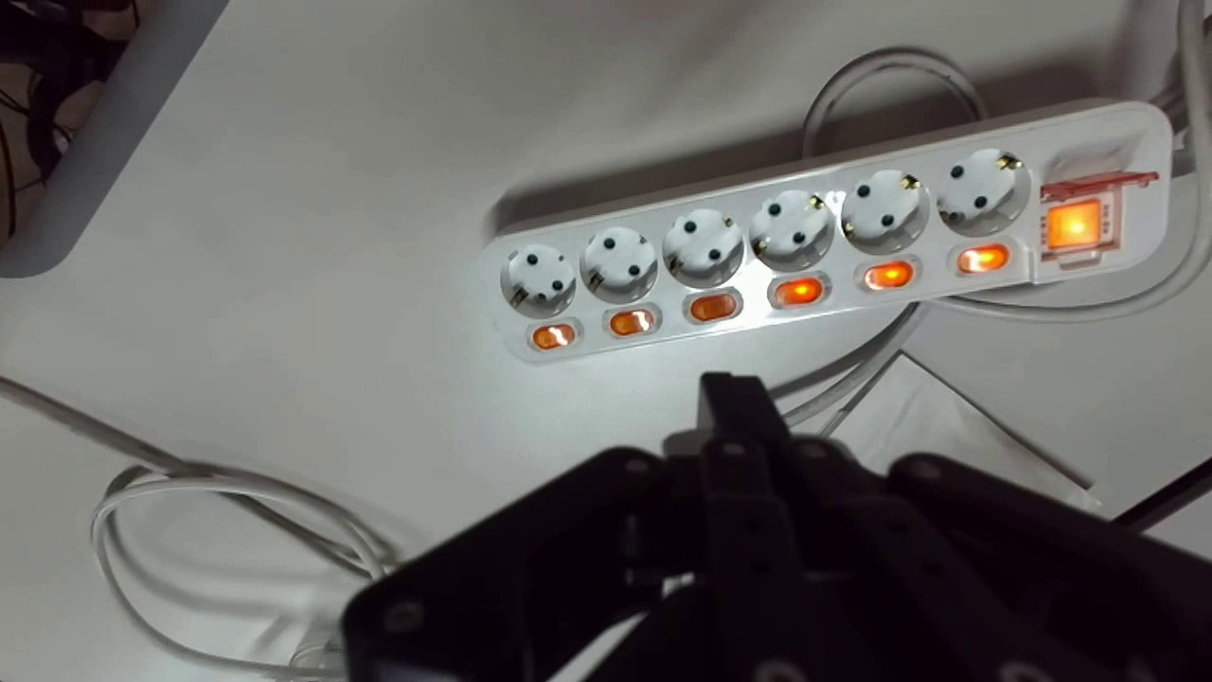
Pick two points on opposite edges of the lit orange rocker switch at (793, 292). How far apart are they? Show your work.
Actual span ≈ 2.3 cm
Edge pixels: (774, 294), (822, 289)
Span in pixels = √((822 - 774)² + (294 - 289)²) = 48 px
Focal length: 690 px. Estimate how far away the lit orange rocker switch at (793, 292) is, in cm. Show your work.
Depth = focal length × actual span / span in pixels = 690 × 2.3 / 48 = 33.1 cm
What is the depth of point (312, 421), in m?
0.43
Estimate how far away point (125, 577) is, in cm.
48.9
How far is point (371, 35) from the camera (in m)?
0.35
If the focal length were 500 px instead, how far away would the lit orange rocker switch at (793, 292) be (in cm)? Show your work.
Depth = focal length × actual span / span in pixels = 500 × 2.3 / 48 = 24.0 cm
